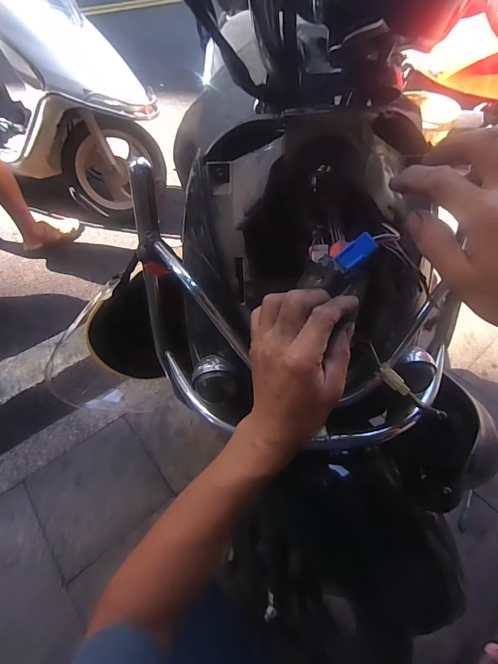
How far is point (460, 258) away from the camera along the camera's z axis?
0.781ft

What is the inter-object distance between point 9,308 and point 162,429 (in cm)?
102.1

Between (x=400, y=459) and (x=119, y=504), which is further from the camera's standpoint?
(x=119, y=504)

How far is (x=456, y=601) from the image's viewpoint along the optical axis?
423mm

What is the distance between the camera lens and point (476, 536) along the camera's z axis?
0.80 metres

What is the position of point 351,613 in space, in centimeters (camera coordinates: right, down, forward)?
(16.5, 45.2, 56.2)

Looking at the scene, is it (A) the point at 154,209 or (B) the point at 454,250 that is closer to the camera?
(B) the point at 454,250

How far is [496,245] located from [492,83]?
1.87 meters

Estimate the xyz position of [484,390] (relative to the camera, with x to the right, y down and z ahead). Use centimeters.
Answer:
(71.7, 18.0, 106.7)

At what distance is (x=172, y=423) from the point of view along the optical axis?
1.02 m

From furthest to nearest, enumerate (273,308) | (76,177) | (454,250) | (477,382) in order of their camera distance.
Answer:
(76,177) → (477,382) → (273,308) → (454,250)

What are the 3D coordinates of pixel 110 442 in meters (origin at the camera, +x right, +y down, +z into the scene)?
(-0.378, 0.300, 0.953)

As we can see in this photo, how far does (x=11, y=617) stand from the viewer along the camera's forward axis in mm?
774

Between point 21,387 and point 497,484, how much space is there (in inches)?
54.06

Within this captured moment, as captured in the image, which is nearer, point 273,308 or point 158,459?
point 273,308

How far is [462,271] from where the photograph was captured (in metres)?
0.24

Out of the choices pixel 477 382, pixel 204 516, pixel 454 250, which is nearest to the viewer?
pixel 454 250

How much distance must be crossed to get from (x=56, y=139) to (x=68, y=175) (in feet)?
0.46

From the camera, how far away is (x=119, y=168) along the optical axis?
151.1cm

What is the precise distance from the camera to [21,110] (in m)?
1.80

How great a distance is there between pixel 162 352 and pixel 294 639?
2.076ft

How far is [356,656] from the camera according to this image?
1.923 ft

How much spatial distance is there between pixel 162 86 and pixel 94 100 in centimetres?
31.0
